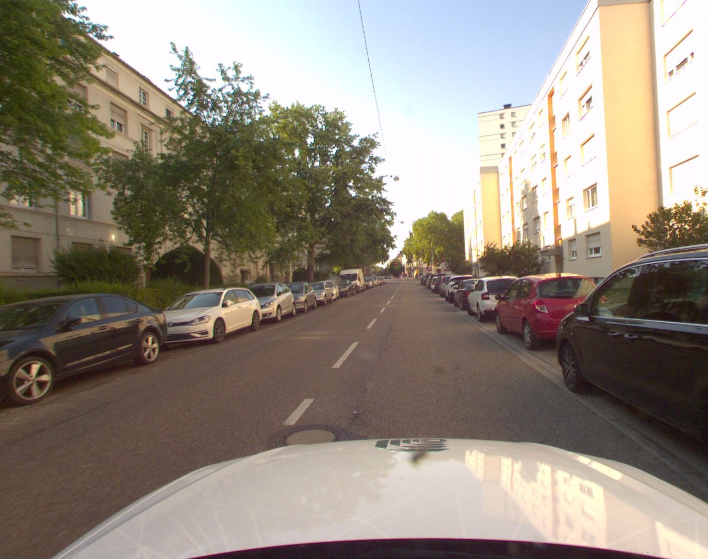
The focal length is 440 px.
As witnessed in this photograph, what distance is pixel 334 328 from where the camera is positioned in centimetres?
1430

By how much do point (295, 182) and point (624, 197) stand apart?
17071mm

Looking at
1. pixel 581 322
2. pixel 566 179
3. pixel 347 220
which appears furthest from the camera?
pixel 347 220

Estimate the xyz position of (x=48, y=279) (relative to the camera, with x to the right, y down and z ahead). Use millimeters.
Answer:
(-15103, 3, 23919)

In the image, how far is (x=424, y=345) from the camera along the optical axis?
10.0 meters

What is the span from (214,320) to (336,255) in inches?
2084

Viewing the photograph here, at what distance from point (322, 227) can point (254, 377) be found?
40.3 m

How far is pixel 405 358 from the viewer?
333 inches

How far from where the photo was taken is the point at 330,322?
641 inches

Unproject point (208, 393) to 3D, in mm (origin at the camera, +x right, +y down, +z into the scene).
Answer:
(-2030, 1599, 6547)

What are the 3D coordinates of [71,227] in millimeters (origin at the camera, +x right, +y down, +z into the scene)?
(-15129, -2839, 25773)

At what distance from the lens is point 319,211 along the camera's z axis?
142 ft

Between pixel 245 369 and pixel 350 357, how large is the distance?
200cm

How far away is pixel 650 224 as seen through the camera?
17135 millimetres

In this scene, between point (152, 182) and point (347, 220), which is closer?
point (152, 182)

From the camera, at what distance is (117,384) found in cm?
790

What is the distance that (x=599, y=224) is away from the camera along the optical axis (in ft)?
74.6

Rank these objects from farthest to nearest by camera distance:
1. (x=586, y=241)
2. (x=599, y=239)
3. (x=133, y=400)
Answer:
(x=586, y=241), (x=599, y=239), (x=133, y=400)

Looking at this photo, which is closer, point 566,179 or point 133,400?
point 133,400

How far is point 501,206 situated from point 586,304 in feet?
185

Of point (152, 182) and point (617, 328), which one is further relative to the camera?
point (152, 182)

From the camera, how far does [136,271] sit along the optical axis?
2161cm

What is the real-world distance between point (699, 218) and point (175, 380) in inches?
712
